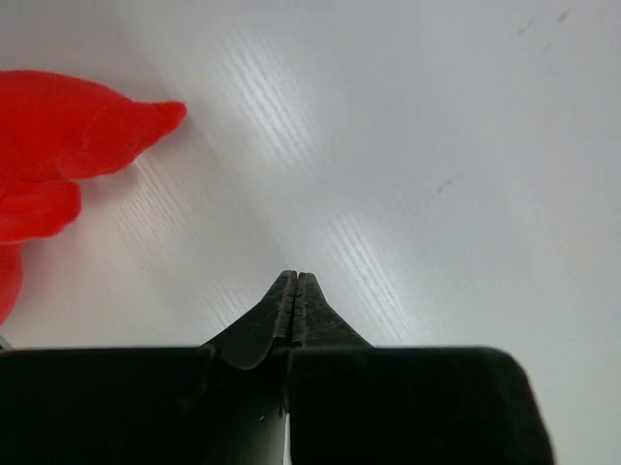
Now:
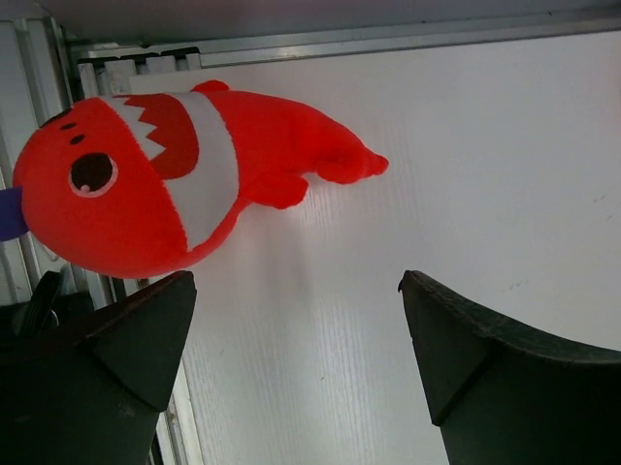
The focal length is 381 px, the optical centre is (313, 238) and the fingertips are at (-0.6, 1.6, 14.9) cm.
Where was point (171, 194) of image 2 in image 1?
out of view
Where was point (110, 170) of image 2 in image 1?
out of view
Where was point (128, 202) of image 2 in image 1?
out of view
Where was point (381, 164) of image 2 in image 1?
[168, 115]
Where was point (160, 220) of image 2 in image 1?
out of view
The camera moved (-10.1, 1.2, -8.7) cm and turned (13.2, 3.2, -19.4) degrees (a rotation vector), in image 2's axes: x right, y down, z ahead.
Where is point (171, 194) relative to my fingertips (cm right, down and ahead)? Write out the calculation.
In image 1: out of view, so can't triangulate
Depth by eye ≈ 19.2 cm
Right of the camera = (x - centre x) × depth / focal length = (171 - 313) × 19.2 / 381 = -7.2 cm
Down from the camera = (y - centre y) × depth / focal length = (194 - 238) × 19.2 / 381 = -2.2 cm
Offset = (right, down, depth) - fingertips = (-7.2, -2.2, 19.2) - (-0.6, 1.6, 14.9) = (-6.6, -3.8, 4.3) cm
Would closing now pinch that exact spot? no
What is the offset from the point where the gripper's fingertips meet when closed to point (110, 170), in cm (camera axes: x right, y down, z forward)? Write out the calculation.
In image 1: out of view, so can't triangulate
Depth by eye ≈ 18.6 cm
Right of the camera = (x - centre x) × depth / focal length = (110 - 313) × 18.6 / 381 = -9.9 cm
Down from the camera = (y - centre y) × depth / focal length = (170 - 238) × 18.6 / 381 = -3.3 cm
Offset = (right, down, depth) - fingertips = (-9.9, -3.3, 18.6) - (-0.6, 1.6, 14.9) = (-9.3, -4.9, 3.7) cm
Would closing now pinch that exact spot? no
